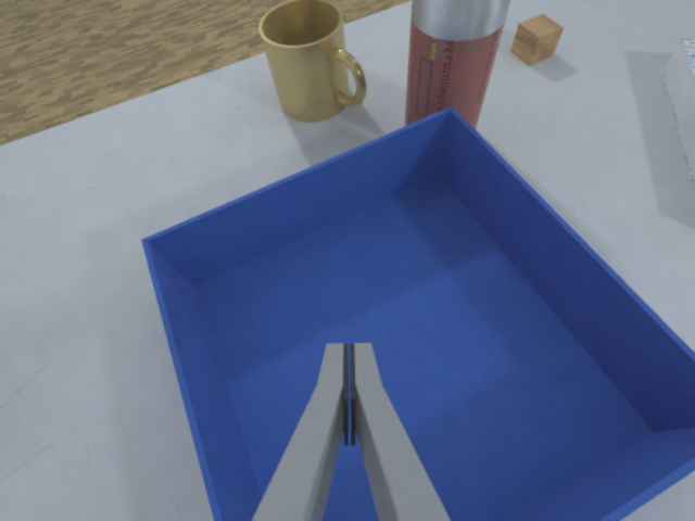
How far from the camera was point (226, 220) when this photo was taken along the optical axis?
266 millimetres

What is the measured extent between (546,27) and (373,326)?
35.7 centimetres

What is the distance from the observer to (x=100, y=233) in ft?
1.138

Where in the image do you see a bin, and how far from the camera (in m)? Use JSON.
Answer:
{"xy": [447, 323], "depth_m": 0.276}

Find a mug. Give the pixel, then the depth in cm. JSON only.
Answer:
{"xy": [313, 65], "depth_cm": 34.0}

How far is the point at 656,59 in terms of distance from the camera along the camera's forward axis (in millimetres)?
397

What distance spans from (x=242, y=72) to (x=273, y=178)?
0.568 ft

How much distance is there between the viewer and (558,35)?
0.390 meters

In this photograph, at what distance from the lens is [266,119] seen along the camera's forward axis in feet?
1.318

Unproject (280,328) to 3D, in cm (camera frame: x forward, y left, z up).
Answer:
(28.5, 5.0, -5.1)

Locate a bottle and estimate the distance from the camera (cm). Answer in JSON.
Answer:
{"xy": [452, 55], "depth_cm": 26.7}

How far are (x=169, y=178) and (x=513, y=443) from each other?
0.366m

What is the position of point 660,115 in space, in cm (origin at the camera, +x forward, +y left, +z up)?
(35.9, -29.7, 13.7)

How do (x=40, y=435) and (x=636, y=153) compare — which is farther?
(x=636, y=153)

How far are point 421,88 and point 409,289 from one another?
16.0cm

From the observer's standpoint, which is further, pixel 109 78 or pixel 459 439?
pixel 109 78

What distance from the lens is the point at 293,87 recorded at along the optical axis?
1.181 feet

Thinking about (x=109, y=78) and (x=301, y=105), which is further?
(x=109, y=78)

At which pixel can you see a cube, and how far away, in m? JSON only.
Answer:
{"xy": [535, 39], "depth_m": 0.384}

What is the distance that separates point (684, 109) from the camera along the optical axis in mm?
345

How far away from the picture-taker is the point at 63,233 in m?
0.350
